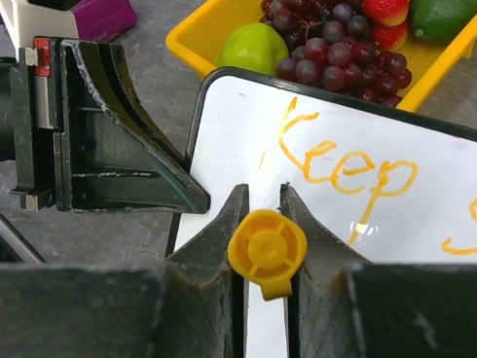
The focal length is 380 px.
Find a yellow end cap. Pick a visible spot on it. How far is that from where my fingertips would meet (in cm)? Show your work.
Where the fingertips would meet: at (265, 197), depth ≈ 14.9 cm
Yellow end cap: at (267, 250), depth ≈ 8.0 cm
Forward = object depth - fingertip depth = 8.0 - 14.9 = -6.9 cm
Right of the fingertips ≈ 0.1 cm
Down from the fingertips ≈ 0.3 cm
Distance = sqrt(forward^2 + right^2 + down^2) = sqrt((-6.9)^2 + 0.1^2 + 0.3^2) = 6.9 cm
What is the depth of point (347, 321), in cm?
4.4
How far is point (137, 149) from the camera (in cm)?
22.7
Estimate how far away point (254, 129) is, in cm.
22.4
